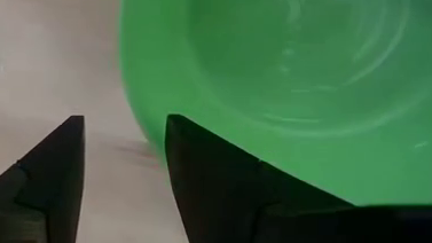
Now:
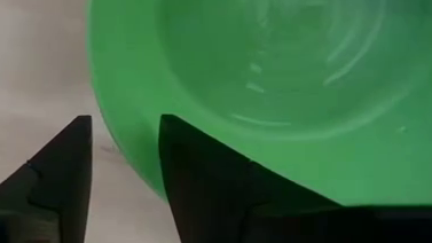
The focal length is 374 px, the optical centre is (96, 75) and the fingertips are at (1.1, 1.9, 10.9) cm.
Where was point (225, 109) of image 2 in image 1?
[251, 107]
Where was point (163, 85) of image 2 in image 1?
[191, 85]
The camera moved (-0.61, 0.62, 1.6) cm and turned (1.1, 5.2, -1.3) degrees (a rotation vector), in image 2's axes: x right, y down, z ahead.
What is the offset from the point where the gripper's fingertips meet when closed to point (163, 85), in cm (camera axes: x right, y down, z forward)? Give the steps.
In image 1: (191, 85)
Lens distortion: small
Corrected for the turn = (191, 85) rotated by (-1.1, -5.2, 1.3) degrees = (155, 94)
Parallax in y = 94 - 85 = 9 px, too small to triangulate
Depth by eye ≈ 12.6 cm
Right of the camera = (x - centre x) × depth / focal length = (163 - 96) × 12.6 / 374 = 2.3 cm
Down from the camera = (y - centre y) × depth / focal length = (85 - 75) × 12.6 / 374 = 0.3 cm
From the fingertips = (right, down, depth) - fingertips = (2.3, 0.3, 12.6) - (1.1, 1.9, 10.9) = (1.2, -1.6, 1.7) cm
Between the fingers? no
